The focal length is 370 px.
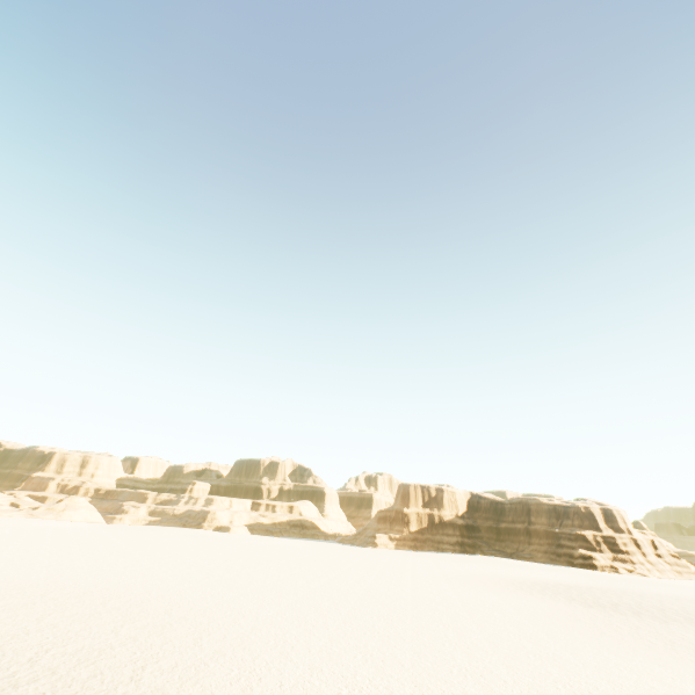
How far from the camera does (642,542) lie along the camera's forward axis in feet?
253

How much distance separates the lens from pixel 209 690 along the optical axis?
10650 mm

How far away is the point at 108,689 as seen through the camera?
33.3 feet

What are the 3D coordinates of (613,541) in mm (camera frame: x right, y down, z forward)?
(54576, 40586, 76505)

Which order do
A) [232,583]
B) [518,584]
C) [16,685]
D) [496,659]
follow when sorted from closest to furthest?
[16,685], [496,659], [232,583], [518,584]

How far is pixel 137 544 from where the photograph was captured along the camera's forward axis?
158ft

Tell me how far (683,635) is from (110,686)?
32.8m

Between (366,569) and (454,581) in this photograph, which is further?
(366,569)

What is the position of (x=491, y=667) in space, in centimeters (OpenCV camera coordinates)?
(576, 1301, 1476)

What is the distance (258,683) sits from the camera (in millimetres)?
11394

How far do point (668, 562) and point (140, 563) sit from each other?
98682mm

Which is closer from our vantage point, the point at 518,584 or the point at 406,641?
the point at 406,641

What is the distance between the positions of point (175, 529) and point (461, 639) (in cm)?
7391

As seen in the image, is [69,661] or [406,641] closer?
[69,661]

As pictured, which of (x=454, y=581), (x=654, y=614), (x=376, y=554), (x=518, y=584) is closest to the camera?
(x=654, y=614)

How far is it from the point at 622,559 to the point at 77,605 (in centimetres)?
9225

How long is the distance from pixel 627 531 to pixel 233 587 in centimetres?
8841

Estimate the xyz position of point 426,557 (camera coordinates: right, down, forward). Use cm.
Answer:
(1473, 4012, 6926)

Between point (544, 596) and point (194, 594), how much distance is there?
31808mm

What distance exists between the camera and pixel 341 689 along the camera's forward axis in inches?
455

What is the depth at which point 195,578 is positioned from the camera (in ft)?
92.3

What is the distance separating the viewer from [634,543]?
76688mm

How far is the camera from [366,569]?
4410 centimetres
